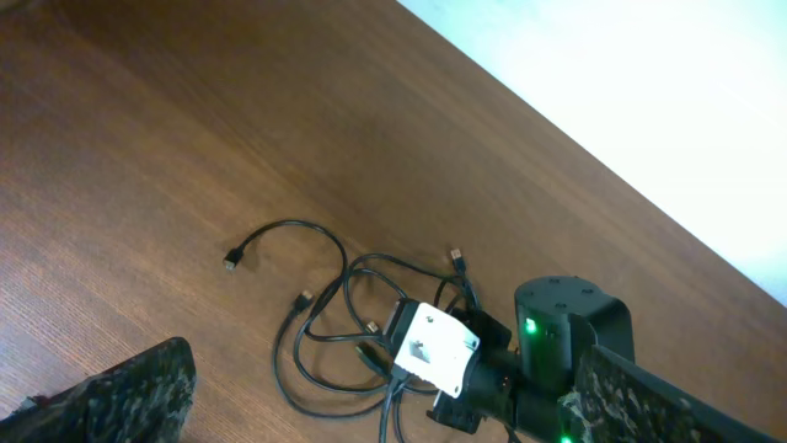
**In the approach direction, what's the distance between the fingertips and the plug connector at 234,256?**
Around 33.2 cm forward.

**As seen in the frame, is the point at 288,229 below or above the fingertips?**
The point at 288,229 appears above the fingertips in the frame.

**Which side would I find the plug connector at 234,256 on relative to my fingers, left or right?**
Left, I think.

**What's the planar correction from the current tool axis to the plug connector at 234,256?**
The gripper should go 18.9 cm left and 17.1 cm down.

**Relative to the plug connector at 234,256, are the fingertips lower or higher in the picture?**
The fingertips are lower in the picture.

